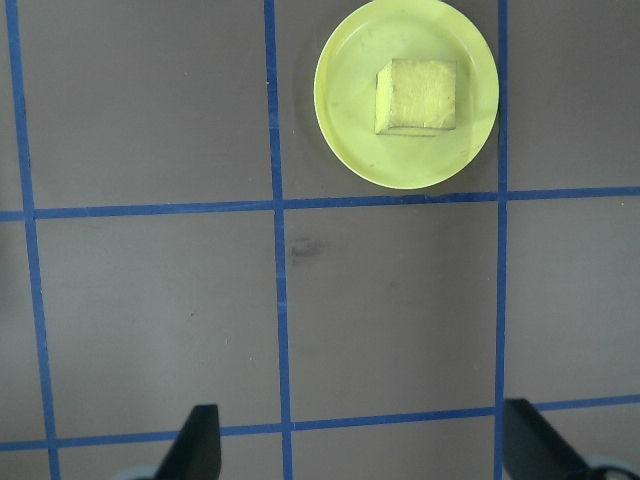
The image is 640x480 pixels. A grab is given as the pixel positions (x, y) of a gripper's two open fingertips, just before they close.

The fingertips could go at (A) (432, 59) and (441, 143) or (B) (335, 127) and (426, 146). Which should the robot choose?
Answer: A

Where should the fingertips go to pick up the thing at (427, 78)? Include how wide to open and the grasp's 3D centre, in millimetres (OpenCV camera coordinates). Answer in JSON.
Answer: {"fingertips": [[403, 55], [416, 144]], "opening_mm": 83, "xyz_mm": [81, -131, 437]}

